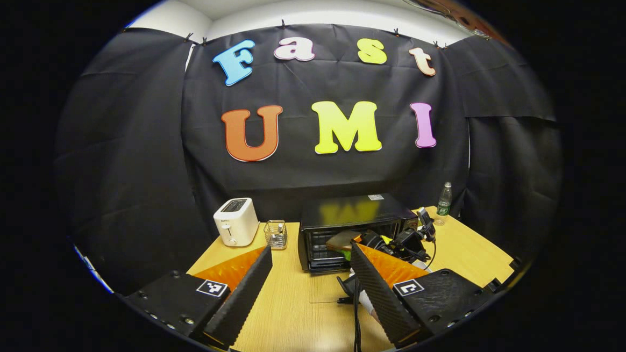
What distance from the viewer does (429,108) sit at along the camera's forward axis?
0.773 metres

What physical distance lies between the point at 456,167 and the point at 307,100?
1.072 metres

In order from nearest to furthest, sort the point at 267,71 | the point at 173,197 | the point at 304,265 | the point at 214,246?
the point at 304,265, the point at 214,246, the point at 173,197, the point at 267,71

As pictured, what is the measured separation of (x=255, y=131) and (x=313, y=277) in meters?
0.748

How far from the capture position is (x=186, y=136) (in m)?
0.721

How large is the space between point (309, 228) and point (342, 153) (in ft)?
1.684

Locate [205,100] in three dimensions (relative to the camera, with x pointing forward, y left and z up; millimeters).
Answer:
(722, 597, 474)

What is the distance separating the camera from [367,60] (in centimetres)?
75.6

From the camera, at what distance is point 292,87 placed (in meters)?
0.772

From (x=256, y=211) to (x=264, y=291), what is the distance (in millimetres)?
508

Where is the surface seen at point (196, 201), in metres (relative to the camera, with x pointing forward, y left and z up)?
(0.790, 0.650, -0.162)

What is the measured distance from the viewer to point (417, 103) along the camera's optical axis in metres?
0.769

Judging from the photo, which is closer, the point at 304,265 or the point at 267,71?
the point at 304,265

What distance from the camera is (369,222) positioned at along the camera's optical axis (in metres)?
0.412

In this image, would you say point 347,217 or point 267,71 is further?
point 267,71

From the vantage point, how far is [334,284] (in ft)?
1.327

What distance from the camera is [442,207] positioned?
58.0cm

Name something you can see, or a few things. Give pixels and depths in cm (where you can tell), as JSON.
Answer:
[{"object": "whole oven", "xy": [356, 232]}, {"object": "small wire basket", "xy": [276, 233]}, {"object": "white toaster", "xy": [235, 222], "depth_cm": 54.9}, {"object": "clear bottle", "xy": [445, 198]}]
